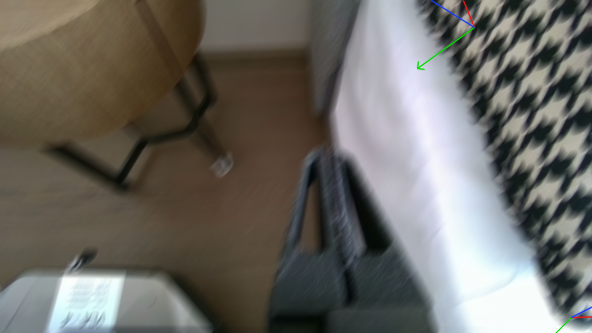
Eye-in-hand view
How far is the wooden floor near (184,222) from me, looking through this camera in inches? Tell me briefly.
The distance between the lens and the wooden floor near (184,222) is 30.8 in.

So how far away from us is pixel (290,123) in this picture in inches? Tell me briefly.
In this image, the depth of pixel (290,123) is roughly 35.9 in.

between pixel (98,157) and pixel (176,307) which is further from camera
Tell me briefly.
Comparing pixel (98,157) with pixel (176,307), the object at greater depth is pixel (98,157).

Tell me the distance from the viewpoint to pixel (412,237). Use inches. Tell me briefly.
Along the camera's viewing axis, pixel (412,237) is 10.6 in out.

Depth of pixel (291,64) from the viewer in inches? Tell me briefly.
From where the picture was taken, pixel (291,64) is about 39.4 in away.

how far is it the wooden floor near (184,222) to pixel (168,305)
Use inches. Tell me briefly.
The 3D distance between the wooden floor near (184,222) and pixel (168,305) comes to 13.4 in.

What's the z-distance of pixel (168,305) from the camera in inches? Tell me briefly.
In camera coordinates, pixel (168,305) has a depth of 18.2 in.

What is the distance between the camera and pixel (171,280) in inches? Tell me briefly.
Along the camera's viewing axis, pixel (171,280) is 19.2 in out.

